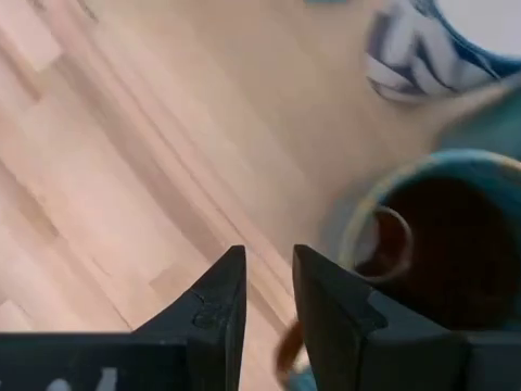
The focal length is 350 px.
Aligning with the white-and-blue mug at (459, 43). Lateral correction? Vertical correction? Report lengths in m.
Right by 0.137 m, up by 0.070 m
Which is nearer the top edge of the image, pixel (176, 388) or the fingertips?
The fingertips
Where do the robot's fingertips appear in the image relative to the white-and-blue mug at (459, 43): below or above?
Below
